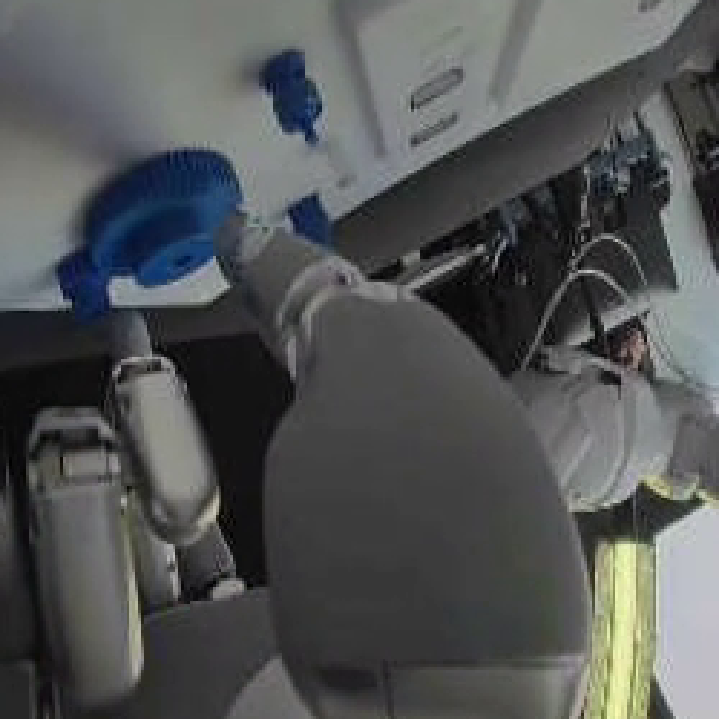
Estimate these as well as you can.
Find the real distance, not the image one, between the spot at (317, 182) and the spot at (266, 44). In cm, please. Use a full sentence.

The segment joining the spot at (317, 182) and the spot at (266, 44) has a length of 10.5 cm.

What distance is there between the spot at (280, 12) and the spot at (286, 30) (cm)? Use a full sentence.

Measured in 3D, the distance from the spot at (280, 12) to the spot at (286, 30) is 0.7 cm.

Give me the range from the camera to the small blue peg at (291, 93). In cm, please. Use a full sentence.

In this image, the depth of the small blue peg at (291, 93) is roughly 10.1 cm.

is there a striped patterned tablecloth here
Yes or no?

no

